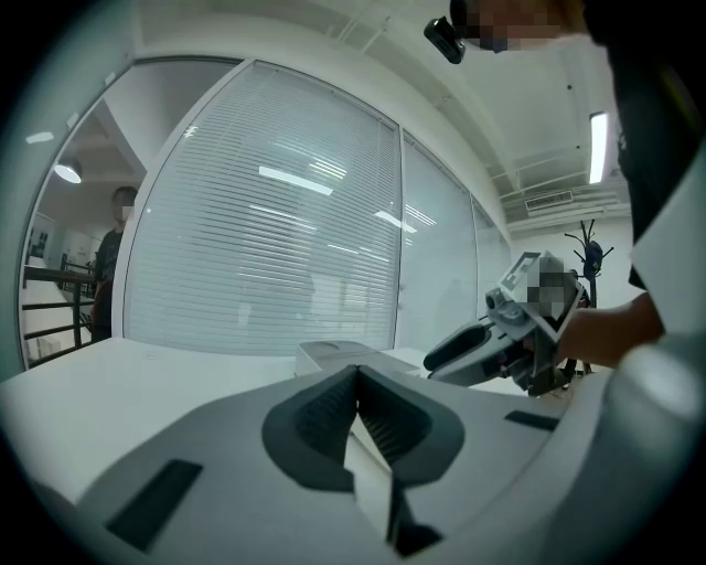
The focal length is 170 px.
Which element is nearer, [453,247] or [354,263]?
[354,263]

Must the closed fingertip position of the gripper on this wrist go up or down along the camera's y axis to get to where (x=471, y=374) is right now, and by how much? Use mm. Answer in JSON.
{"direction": "down", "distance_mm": 39}

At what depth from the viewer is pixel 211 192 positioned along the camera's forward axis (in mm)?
422

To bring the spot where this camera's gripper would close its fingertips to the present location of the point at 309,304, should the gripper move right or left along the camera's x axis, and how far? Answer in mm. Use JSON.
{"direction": "left", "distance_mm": 170}

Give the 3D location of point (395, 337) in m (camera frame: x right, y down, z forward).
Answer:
(0.204, 0.262, 0.776)

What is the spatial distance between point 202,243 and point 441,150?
76.36 inches

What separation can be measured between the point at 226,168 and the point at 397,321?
968mm

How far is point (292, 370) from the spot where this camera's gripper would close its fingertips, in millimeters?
431

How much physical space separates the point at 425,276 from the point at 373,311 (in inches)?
16.67

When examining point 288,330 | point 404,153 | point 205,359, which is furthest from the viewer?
point 404,153

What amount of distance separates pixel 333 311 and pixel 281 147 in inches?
28.34

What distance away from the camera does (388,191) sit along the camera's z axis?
827 millimetres

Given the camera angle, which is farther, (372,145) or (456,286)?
(456,286)

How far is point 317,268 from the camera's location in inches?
24.31

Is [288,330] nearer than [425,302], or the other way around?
[288,330]

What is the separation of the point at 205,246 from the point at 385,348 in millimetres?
832

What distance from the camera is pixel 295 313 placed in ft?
1.867

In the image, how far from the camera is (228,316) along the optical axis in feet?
1.489

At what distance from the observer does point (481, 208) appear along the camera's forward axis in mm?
1625

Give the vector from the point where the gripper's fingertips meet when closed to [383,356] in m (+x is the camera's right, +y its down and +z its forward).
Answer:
(0.065, 0.128, 0.277)

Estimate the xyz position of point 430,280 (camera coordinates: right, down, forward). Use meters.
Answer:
(0.473, -0.016, 0.966)

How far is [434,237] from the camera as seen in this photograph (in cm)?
101.3

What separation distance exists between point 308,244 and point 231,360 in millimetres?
467

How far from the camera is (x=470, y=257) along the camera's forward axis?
4.327ft

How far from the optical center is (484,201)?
5.756 ft

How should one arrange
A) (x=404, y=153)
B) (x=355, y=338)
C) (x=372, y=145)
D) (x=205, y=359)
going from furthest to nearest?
(x=404, y=153) > (x=372, y=145) > (x=355, y=338) > (x=205, y=359)

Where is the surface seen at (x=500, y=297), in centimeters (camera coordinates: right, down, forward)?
(17.3, 1.6, 15.9)
